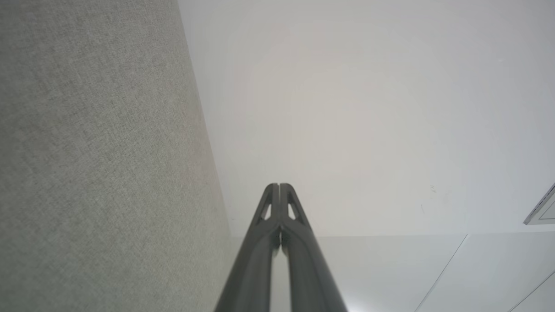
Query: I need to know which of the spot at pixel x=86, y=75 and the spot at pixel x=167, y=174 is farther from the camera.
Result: the spot at pixel x=167, y=174
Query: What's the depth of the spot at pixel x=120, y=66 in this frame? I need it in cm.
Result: approximately 18.3 centimetres
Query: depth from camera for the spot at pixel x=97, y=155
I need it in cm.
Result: approximately 16.0 centimetres
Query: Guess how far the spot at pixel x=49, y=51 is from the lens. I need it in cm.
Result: approximately 12.5 centimetres
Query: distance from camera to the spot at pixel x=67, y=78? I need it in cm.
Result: approximately 13.7 centimetres
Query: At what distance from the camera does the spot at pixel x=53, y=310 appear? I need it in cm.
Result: approximately 12.9 centimetres
